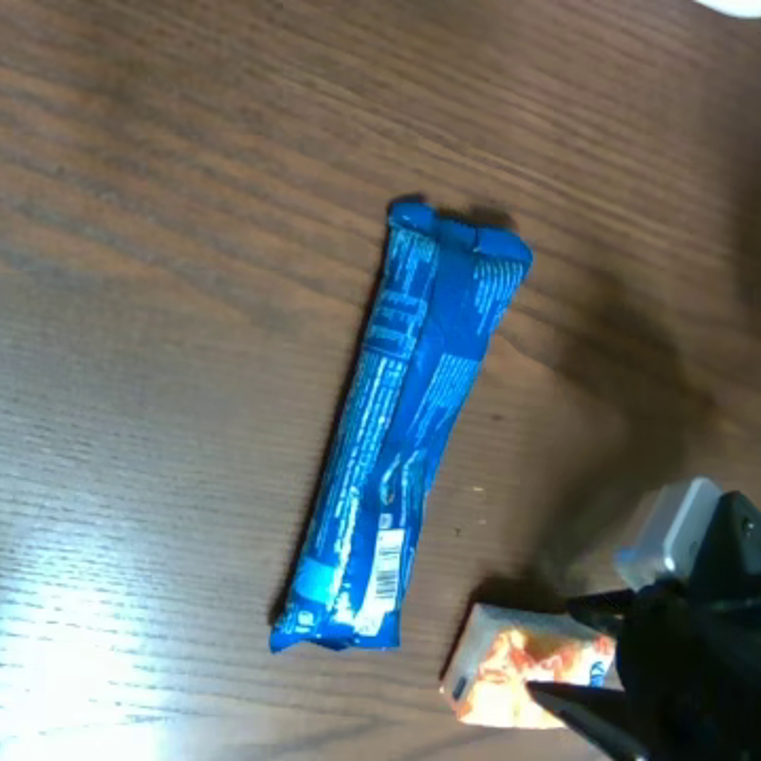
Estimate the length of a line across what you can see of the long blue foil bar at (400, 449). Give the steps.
True span ≈ 18.8 cm
Edge pixels: (345, 648), (464, 224)
Span in the image = √((464 − 345)² + (648 − 224)²) = 440 px
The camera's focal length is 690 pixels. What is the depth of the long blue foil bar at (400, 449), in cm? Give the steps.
Depth = focal length × true span ÷ span in the image = 690 × 18.8 ÷ 440 = 29.5 cm
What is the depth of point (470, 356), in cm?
27.9
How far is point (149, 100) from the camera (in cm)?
25.0
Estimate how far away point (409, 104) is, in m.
0.28
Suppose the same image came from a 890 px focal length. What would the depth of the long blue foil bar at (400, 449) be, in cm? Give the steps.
Depth = focal length × true span ÷ span in the image = 890 × 18.8 ÷ 440 = 38.0 cm
